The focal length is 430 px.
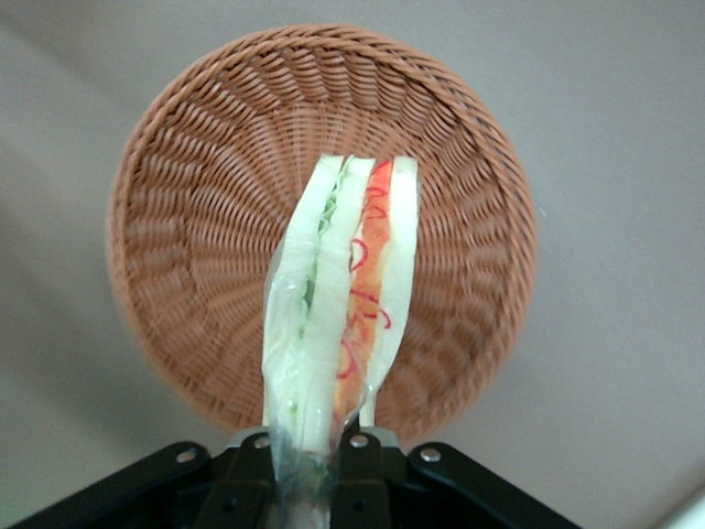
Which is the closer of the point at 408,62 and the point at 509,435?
the point at 408,62

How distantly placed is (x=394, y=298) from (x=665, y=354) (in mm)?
289

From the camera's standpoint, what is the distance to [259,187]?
0.322 metres

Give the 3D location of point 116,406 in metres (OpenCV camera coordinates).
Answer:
(-0.219, 0.124, 0.389)

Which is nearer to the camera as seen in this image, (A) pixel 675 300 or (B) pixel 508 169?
(B) pixel 508 169

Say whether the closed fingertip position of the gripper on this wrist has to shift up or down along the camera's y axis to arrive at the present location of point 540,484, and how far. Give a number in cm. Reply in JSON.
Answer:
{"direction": "down", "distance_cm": 12.7}

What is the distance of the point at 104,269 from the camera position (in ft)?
1.202

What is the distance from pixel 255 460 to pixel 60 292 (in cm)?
35.7

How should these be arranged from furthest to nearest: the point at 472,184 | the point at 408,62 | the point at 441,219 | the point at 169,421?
the point at 169,421, the point at 441,219, the point at 472,184, the point at 408,62

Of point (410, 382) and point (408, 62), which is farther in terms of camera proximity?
point (410, 382)

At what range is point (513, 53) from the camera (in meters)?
0.301

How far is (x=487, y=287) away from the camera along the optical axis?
294 millimetres

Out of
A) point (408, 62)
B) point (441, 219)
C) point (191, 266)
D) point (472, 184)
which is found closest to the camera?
point (408, 62)

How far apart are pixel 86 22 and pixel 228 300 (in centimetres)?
24.2

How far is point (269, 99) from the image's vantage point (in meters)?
0.304

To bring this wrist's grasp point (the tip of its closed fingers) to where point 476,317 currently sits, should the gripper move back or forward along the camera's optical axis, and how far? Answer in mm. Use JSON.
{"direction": "forward", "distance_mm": 136}

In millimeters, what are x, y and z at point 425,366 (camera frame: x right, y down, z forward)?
(52, 72, 318)

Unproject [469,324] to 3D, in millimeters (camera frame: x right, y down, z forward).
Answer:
(81, 39, 303)

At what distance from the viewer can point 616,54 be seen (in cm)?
29.4

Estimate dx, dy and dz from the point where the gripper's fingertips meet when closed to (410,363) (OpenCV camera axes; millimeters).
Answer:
(54, 19, 164)

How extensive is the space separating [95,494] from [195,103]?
10.08 inches

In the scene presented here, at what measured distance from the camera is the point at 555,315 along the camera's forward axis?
0.329 m

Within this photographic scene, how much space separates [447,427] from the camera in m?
0.355

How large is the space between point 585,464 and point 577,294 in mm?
143

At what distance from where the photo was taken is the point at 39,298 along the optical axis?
1.242 feet

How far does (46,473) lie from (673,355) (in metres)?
0.563

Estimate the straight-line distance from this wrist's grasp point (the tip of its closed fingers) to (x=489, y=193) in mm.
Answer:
180
